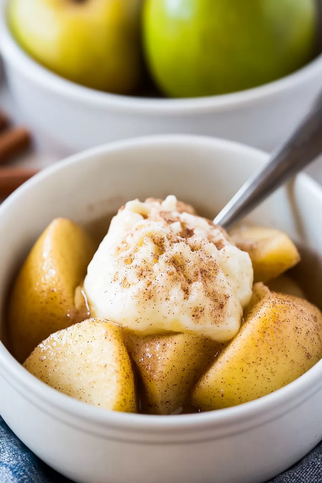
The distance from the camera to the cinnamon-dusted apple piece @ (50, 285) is 29.1 cm.
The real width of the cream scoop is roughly 5.2 cm.
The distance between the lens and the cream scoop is 27.1 cm.
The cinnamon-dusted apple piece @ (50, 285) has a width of 2.6 cm.
